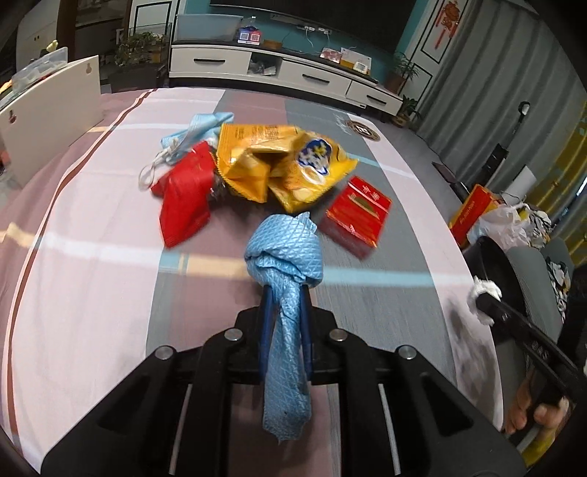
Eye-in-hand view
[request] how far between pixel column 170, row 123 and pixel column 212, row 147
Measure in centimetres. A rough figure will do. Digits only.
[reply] 15
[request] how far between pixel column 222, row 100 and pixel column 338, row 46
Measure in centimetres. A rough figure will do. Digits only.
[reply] 191
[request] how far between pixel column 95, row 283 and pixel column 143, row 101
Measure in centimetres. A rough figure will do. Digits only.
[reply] 35
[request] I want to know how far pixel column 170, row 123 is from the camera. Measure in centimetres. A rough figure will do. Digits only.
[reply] 27
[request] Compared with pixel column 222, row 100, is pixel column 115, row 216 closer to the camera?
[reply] Yes
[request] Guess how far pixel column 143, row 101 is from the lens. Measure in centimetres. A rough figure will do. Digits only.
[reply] 30
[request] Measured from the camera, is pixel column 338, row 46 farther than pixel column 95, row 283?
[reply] Yes
